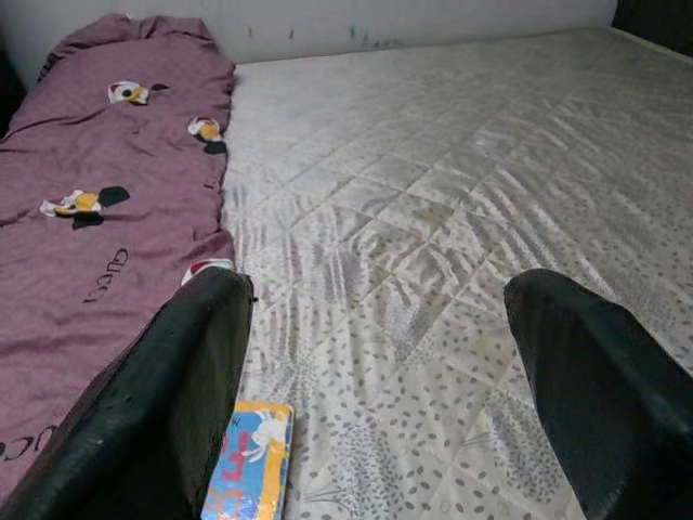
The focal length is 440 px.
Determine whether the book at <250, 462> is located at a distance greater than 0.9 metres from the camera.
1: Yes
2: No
2: No
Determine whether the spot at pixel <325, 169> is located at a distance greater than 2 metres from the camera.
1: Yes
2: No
2: No
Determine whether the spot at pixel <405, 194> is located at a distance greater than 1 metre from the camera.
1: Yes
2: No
2: No
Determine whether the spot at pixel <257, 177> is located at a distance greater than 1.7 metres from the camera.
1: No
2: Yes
1: No
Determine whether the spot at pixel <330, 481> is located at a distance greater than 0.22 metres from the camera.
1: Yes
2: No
1: Yes
